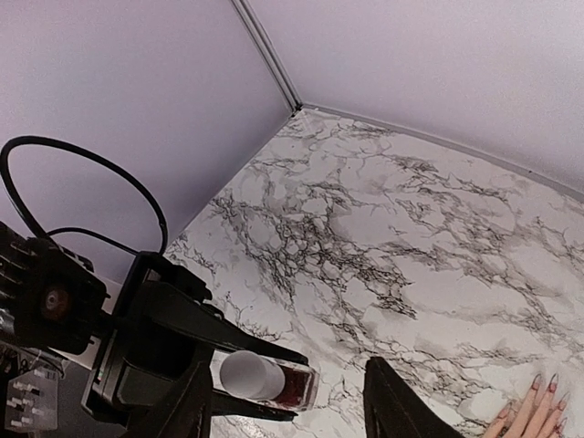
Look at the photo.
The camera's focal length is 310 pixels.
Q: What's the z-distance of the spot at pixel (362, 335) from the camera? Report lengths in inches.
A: about 16.9 in
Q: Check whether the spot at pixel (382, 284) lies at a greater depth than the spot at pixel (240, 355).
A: yes
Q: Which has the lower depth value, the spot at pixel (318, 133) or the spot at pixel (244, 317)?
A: the spot at pixel (244, 317)
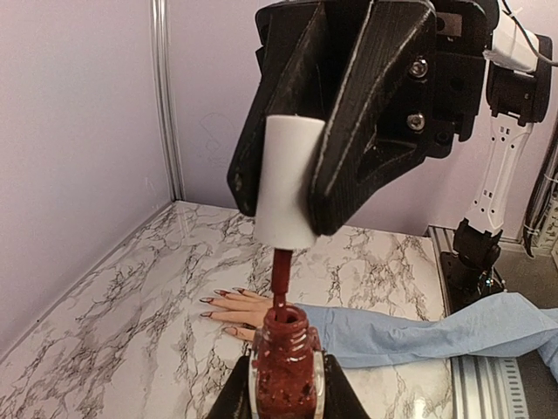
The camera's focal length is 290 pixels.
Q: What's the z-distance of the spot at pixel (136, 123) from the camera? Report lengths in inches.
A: about 25.9 in
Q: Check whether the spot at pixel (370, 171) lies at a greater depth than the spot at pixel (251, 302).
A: no
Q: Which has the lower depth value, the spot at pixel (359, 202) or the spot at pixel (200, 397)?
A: the spot at pixel (359, 202)
